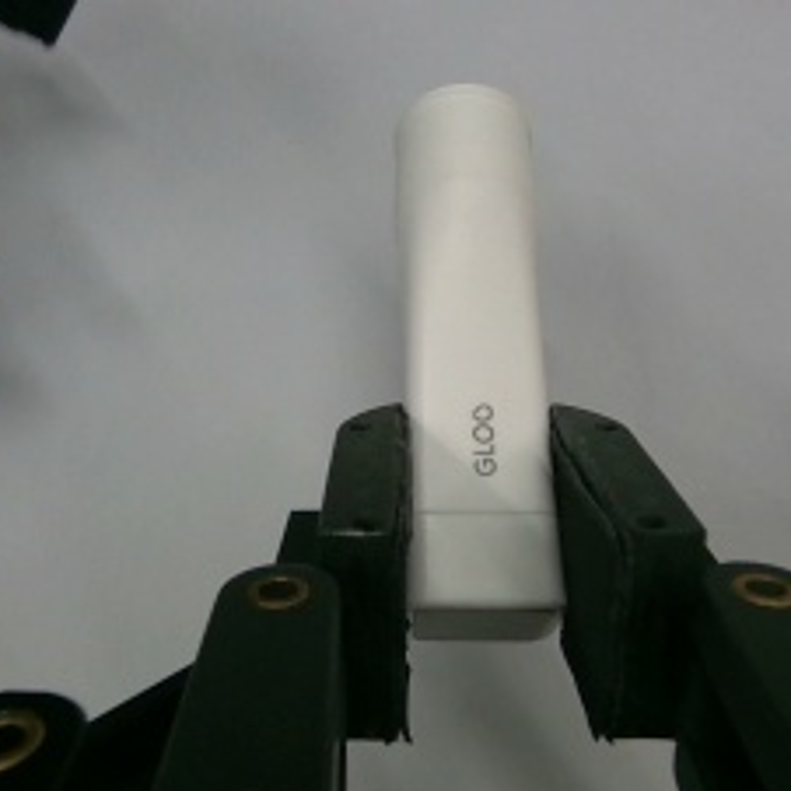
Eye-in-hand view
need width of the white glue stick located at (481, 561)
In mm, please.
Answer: It measures about 17 mm.
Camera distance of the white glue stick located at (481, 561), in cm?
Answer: Estimated at 9 cm.
